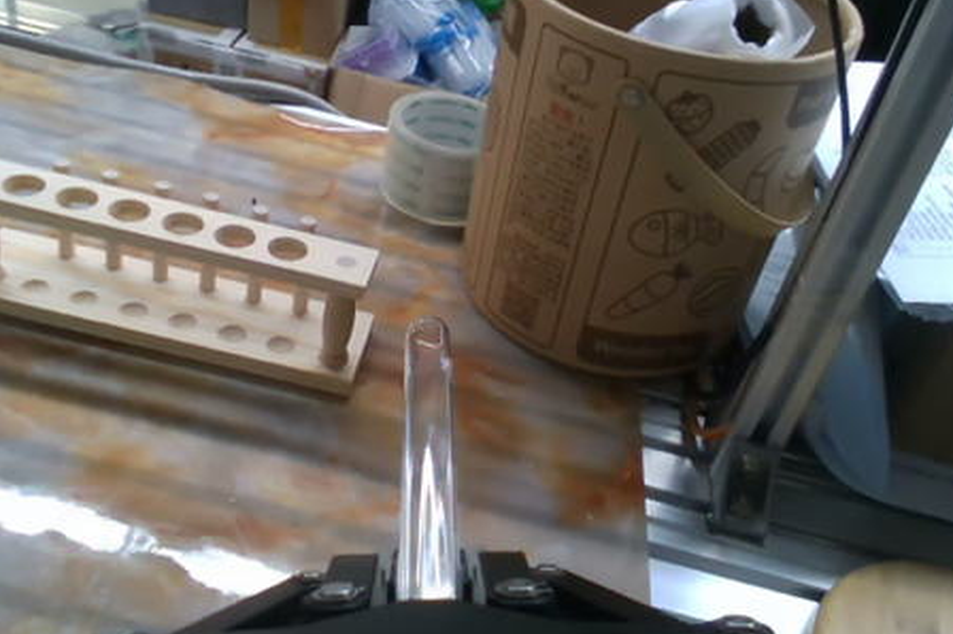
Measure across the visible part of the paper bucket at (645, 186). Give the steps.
True span ≈ 19.4 cm
Edge pixels: (488, 123), (812, 183)
Span in the image = sqrt((812 - 488)^2 + (183 - 123)^2) = 330 px
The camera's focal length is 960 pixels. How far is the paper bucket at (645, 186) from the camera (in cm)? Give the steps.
Depth = focal length * true span / span in the image = 960 * 19.4 / 330 = 56.4 cm
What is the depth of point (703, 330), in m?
0.60
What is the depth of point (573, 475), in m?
0.54
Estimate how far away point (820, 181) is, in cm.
57.5
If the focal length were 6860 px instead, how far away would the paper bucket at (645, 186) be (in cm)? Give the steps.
Depth = focal length * true span / span in the image = 6860 * 19.4 / 330 = 403.3 cm
